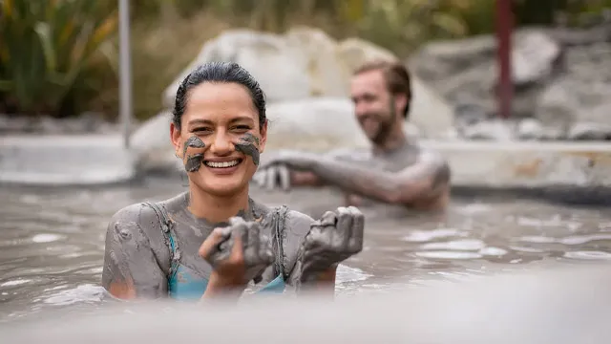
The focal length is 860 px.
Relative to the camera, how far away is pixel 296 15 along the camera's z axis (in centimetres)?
1145

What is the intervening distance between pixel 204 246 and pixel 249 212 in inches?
22.6

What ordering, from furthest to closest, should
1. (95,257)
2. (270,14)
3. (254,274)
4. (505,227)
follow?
(270,14)
(505,227)
(95,257)
(254,274)

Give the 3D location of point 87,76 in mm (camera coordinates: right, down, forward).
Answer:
(-2722, -1185, 10695)

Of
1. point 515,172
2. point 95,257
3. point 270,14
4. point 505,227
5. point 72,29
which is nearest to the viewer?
point 95,257

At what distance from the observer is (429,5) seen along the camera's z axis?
11.6 m

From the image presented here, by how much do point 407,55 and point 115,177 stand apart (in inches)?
237

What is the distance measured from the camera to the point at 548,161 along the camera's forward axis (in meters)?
5.59

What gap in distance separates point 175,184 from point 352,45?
4261 millimetres

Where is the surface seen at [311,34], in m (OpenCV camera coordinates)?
(0.07, -1.58, 9.88)

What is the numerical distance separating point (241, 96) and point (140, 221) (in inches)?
18.1

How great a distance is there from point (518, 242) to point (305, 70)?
5375mm

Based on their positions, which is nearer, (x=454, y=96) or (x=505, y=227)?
(x=505, y=227)

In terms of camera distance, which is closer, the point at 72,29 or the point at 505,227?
the point at 505,227

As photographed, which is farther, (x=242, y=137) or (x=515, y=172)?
(x=515, y=172)

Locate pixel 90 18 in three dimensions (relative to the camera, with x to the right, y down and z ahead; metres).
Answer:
(-2.62, -1.86, 10.41)

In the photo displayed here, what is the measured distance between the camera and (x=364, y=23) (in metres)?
11.5

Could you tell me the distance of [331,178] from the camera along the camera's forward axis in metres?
4.33

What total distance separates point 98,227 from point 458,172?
2.51 m

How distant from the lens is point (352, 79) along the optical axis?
4750 millimetres

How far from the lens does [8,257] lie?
364cm

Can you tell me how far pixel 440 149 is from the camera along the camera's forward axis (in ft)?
19.4

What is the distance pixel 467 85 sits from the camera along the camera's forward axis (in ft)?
36.5
